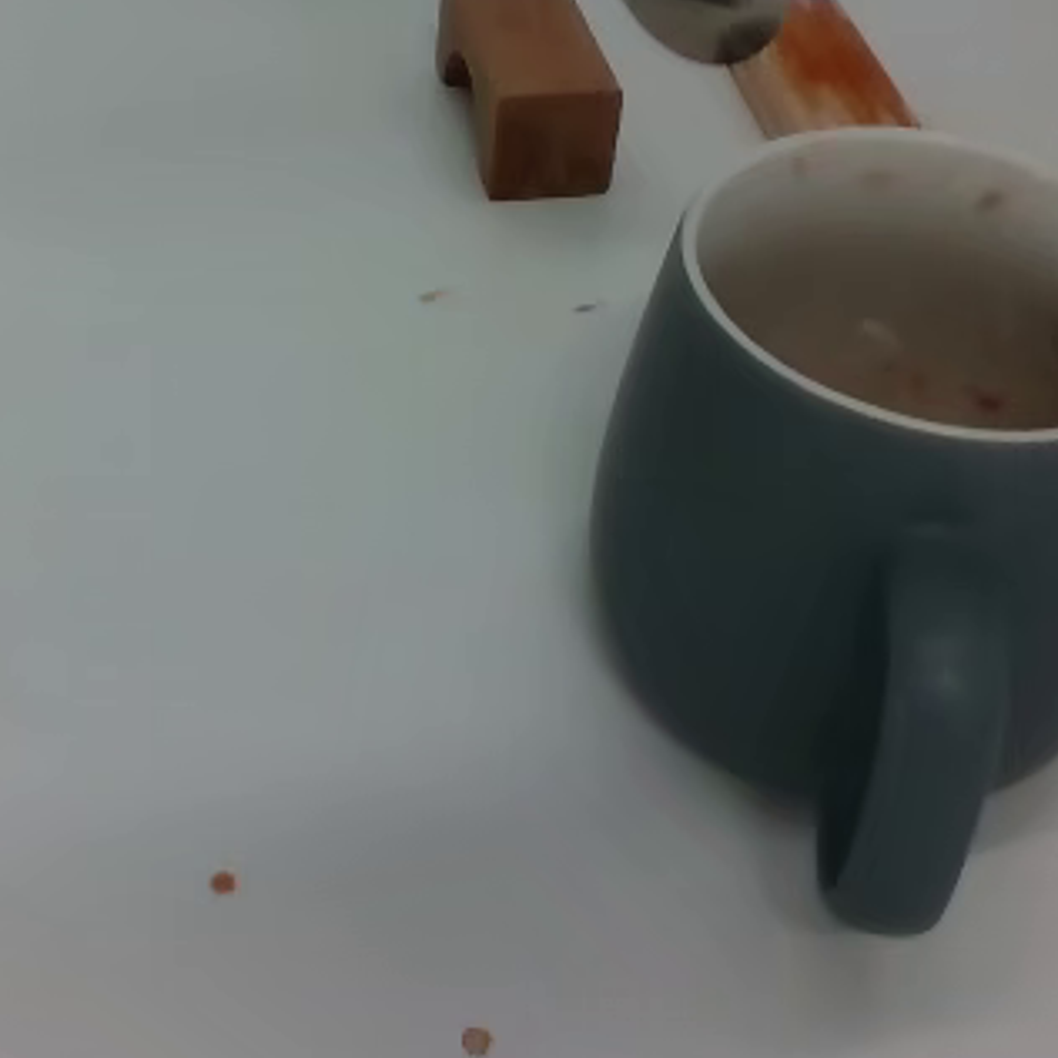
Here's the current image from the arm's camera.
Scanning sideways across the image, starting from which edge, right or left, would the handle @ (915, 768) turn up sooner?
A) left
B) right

B)

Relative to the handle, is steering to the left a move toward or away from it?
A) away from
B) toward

A)

